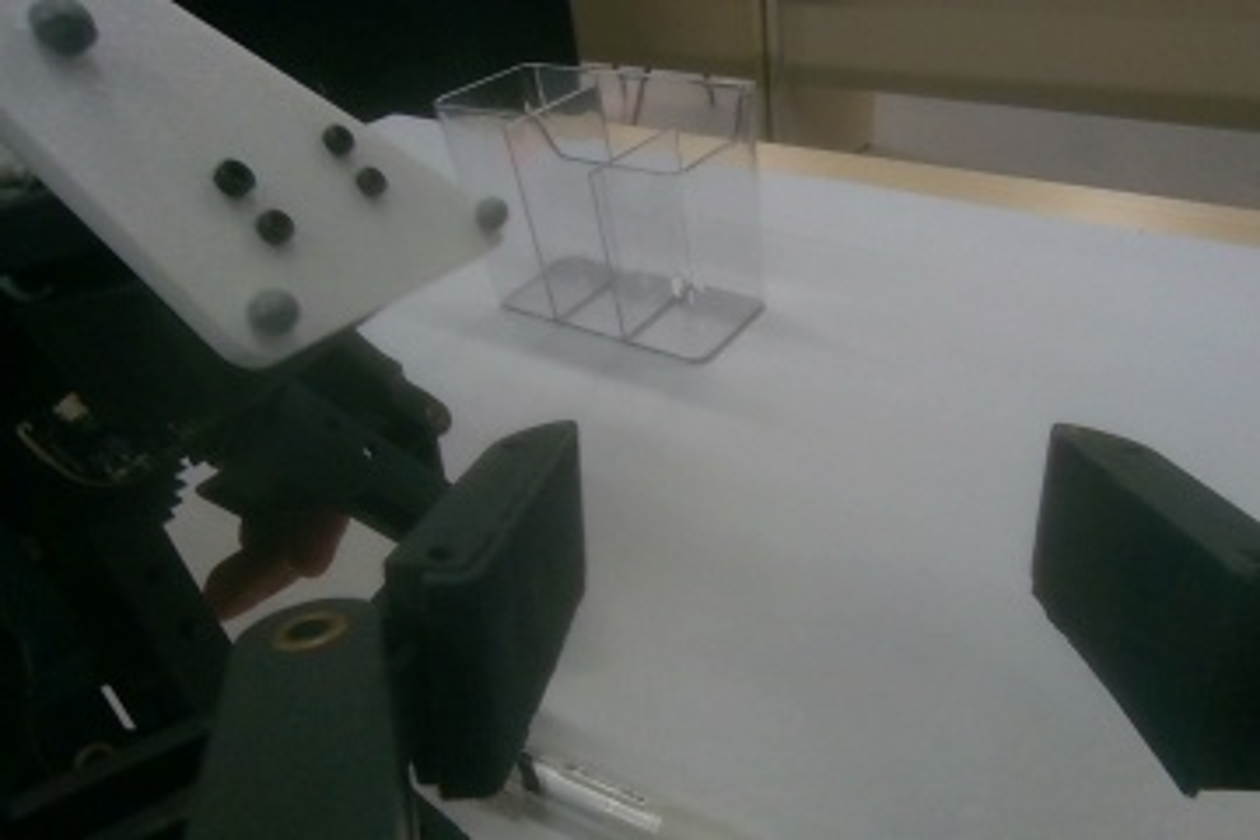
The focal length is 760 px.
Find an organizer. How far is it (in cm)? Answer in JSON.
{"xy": [614, 201], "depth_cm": 29.7}
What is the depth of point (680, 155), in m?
0.338
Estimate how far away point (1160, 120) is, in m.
1.471
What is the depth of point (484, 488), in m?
0.081
